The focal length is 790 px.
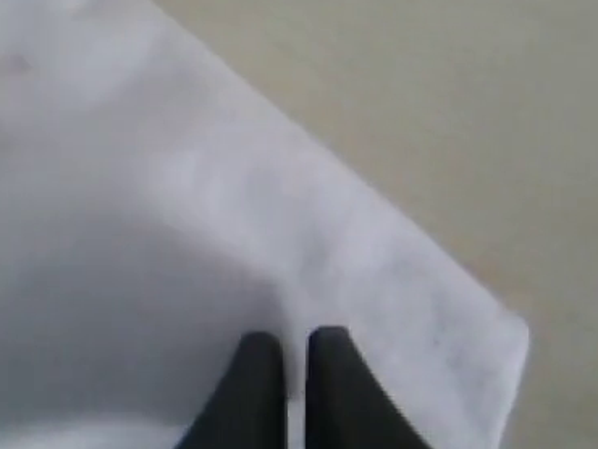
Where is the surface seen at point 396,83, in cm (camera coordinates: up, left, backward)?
(2.2, -1.6, -12.6)

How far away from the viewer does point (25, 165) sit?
0.417ft

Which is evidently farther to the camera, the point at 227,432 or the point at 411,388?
the point at 411,388

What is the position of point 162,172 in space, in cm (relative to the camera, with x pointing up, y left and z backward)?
(0.8, 2.2, -12.7)

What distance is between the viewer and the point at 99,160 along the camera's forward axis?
0.127 m

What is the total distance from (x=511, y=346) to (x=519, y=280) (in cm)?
1.1

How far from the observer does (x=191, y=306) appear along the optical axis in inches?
5.13

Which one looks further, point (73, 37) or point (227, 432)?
point (73, 37)

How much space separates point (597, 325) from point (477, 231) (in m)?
0.024

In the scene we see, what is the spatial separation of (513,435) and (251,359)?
0.187 feet

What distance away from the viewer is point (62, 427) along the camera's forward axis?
135 mm

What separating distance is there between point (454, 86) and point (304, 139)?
0.025 m

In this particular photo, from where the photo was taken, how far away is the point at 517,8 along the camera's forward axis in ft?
0.391

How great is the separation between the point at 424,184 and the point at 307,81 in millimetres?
25

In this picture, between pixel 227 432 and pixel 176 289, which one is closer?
pixel 227 432

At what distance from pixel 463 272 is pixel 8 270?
0.074m

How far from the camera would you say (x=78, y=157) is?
0.416 feet

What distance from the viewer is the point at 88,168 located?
12.7 cm

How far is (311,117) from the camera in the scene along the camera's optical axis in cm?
13.0

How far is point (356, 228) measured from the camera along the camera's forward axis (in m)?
0.130

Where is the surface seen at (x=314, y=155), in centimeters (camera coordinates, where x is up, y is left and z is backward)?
(1.1, -0.2, -12.9)
